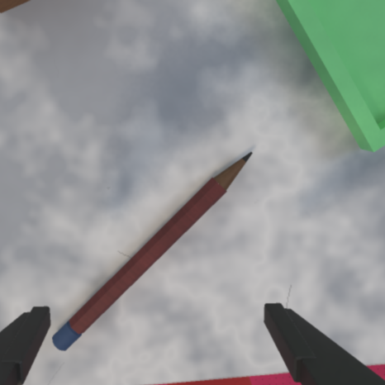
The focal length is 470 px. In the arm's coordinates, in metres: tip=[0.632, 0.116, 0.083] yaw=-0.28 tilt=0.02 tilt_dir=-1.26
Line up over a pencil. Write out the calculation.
Pencil: pixel (147, 256)
Where the gripper would land: (154, 262)
Offset right in the image ≈ -0.003 m
Offset up in the image ≈ 0.005 m
Image right, in the arm's axes = (cos(yaw), sin(yaw)) = (cos(-0.28), sin(-0.28)) = (0.961, -0.276)
Image up, in the arm's axes = (-sin(yaw), cos(yaw)) = (0.276, 0.961)
Move = offset right × image right + offset up × image up = -0.003 × (0.961, -0.276) + 0.005 × (0.276, 0.961) = (-0.002, 0.006) m
Target = tip + move = (0.632, 0.116) + (-0.002, 0.006) = (0.630, 0.122) m
Distance to move = √((-0.002)² + 0.006²) = 0.006 m
Lined up already (within 0.02 m)? 0.006 < 0.02, so yes
